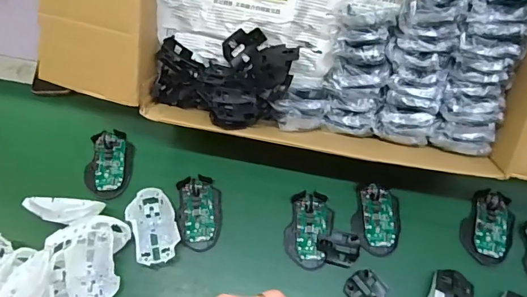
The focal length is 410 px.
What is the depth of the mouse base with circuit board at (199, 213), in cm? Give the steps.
Opposite edges: (198, 174), (200, 252)
Real size ~ 12.1 cm
Apparent size = sqrt((200 - 198)**2 + (252 - 174)**2) = 78 px
Distance = focal length * real size / apparent size = 410 * 12.1 / 78 = 63.6 cm
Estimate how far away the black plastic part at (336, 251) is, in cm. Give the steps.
Opposite edges: (317, 246), (360, 246)
Real size ~ 6.5 cm
Apparent size = 360 - 317 = 43 px
Distance = focal length * real size / apparent size = 410 * 6.5 / 43 = 62.0 cm
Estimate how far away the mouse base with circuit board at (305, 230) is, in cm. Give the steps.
Opposite edges: (317, 191), (301, 267)
Real size ~ 11.9 cm
Apparent size = sqrt((317 - 301)**2 + (267 - 191)**2) = 78 px
Distance = focal length * real size / apparent size = 410 * 11.9 / 78 = 62.6 cm
